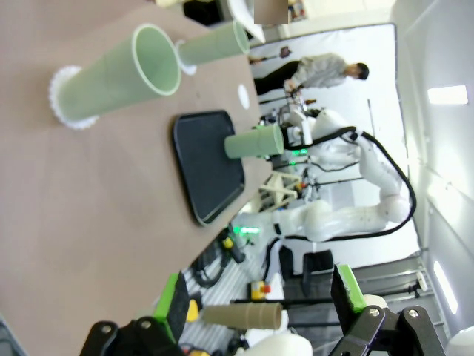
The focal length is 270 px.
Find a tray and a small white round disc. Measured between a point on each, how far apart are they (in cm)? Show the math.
Tray: pixel (207, 162), depth: about 69.7 cm
Small white round disc: pixel (242, 94), depth: about 102.3 cm
Difference across the image: about 32.6 cm
Depth difference = 102.3 - 69.7 = 32.6 cm
Total distance = sqrt(difference across the image^2 + depth difference^2) = sqrt(32.6^2 + 32.6^2) = 46.1 cm
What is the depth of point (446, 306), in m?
2.752
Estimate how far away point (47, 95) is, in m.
0.276
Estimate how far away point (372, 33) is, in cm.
248.8
